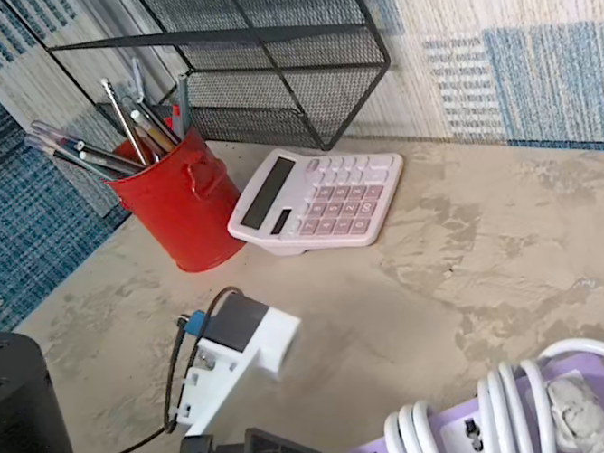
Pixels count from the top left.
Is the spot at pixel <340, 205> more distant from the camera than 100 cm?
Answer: no
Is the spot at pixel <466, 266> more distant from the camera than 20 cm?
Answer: yes
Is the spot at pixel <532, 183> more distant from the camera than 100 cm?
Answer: no
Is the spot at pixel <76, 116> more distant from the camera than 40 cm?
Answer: yes
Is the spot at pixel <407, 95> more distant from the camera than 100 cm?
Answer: no
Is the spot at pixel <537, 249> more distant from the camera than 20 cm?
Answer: yes
